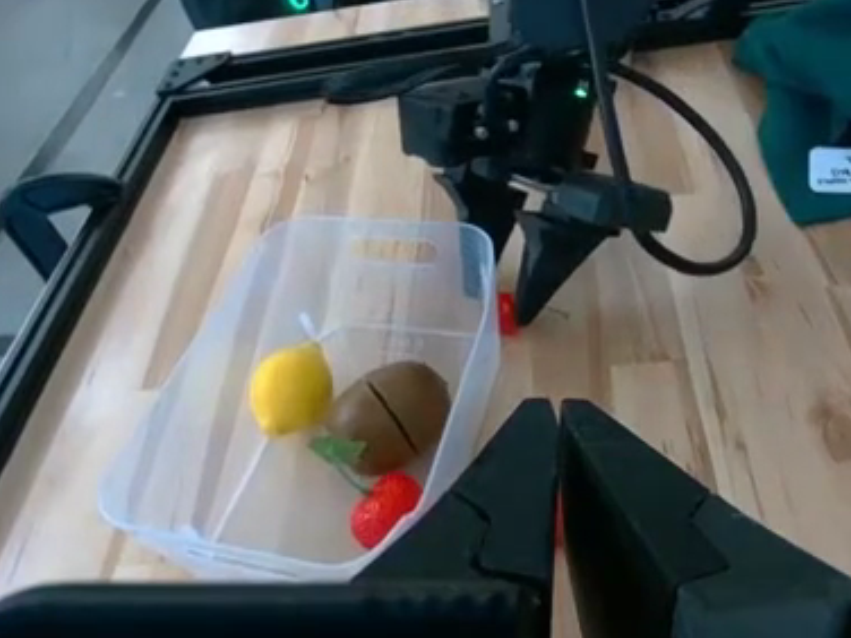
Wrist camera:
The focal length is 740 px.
I want a half-size crop that excludes the lemon. Which half do I discard, left or right? left
Is the statement 'the lemon is to the left of the gripper, as the camera sees it' false or true? true
